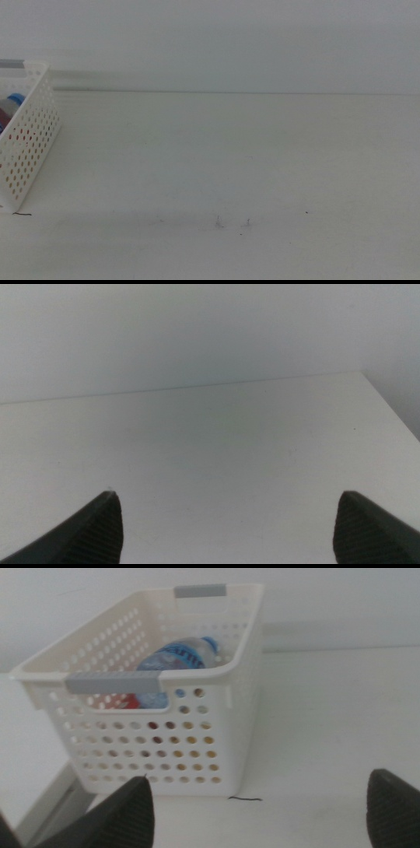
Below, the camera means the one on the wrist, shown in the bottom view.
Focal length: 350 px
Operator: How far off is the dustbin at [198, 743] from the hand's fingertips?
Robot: 18.0 cm
